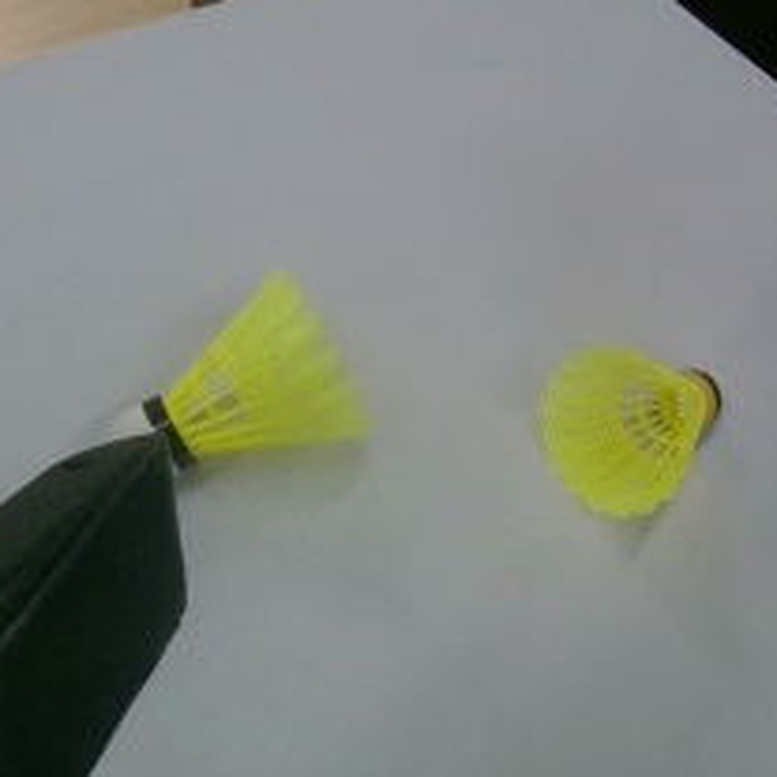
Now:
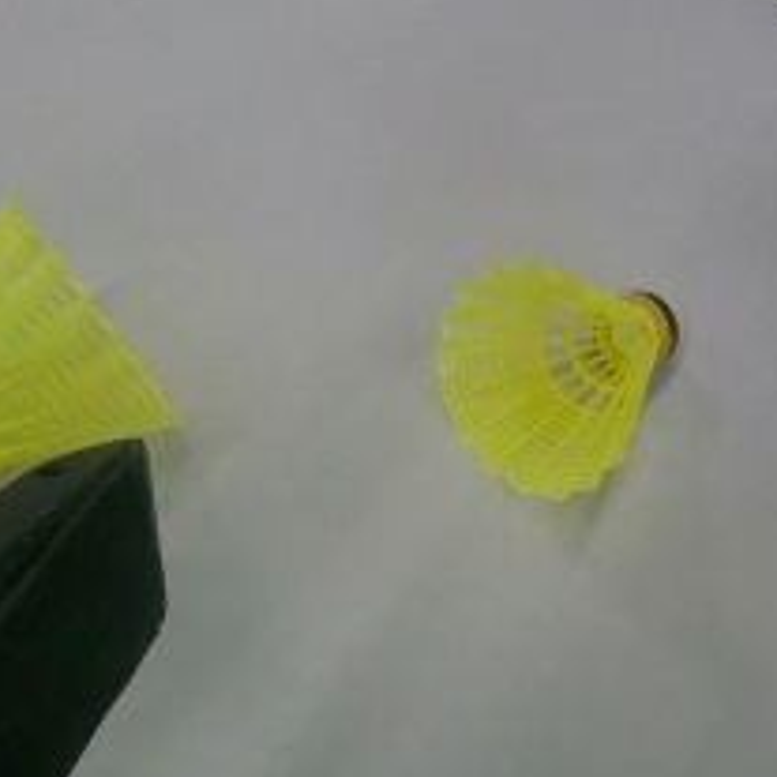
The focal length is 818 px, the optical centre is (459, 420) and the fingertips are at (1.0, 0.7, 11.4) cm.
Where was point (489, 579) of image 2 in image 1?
[566, 572]
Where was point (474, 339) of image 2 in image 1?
[570, 393]
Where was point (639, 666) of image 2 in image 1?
[670, 649]
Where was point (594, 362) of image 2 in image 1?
[656, 418]
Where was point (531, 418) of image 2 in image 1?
[605, 455]
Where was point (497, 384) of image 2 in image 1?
[583, 427]
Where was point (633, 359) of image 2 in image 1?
[686, 419]
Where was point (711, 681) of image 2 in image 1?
[722, 666]
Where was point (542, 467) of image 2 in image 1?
[611, 493]
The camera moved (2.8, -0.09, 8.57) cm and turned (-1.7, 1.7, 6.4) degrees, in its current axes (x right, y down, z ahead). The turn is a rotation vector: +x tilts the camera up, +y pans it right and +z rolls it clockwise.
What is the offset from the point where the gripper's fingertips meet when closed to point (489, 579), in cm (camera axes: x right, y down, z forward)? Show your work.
Match in image 1: (566, 572)
Lens distortion: small
Without the rotation = (566, 572) rotated by (1.7, -1.7, -6.4) degrees = (556, 535)
Disparity in x = 556 - 489 = 67 px
Pixels from centre = 556 - 459 = 97 px
Depth = (focal length * move right - pixels from centre * move ahead) / disparity = (818 * 2.8 - 97 * 8.57) / 67 = (2290.4 - 831.29) / 67 = 1459.11 / 67 = 21.8 cm
Right of the camera = (x - centre x) * depth / focal length = (489 - 459) * 21.8 / 818 = 0.8 cm
Down from the camera = (y - centre y) * depth / focal length = (579 - 420) * 21.8 / 818 = 4.2 cm
From the fingertips = (right, down, depth) - fingertips = (0.8, 4.2, 21.8) - (1.0, 0.7, 11.4) = (-0.2, 3.5, 10.4) cm
If I closed now, would that point be between the fingertips? no
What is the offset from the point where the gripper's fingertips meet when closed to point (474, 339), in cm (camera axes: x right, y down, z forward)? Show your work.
Match in image 1: (570, 393)
Lens distortion: small
Without the rotation = (570, 393) rotated by (1.7, -1.7, -6.4) degrees = (541, 358)
Disparity in x = 541 - 474 = 67 px
Pixels from centre = 541 - 459 = 82 px
Depth = (focal length * move right - pixels from centre * move ahead) / disparity = (818 * 2.8 - 82 * 8.57) / 67 = (2290.4 - 702.74) / 67 = 1587.66 / 67 = 23.7 cm
Right of the camera = (x - centre x) * depth / focal length = (474 - 459) * 23.7 / 818 = 0.4 cm
Down from the camera = (y - centre y) * depth / focal length = (339 - 420) * 23.7 / 818 = -2.3 cm
From the fingertips = (right, down, depth) - fingertips = (0.4, -2.3, 23.7) - (1.0, 0.7, 11.4) = (-0.6, -3.0, 12.3) cm
If I closed now, would that point be between the fingertips? no
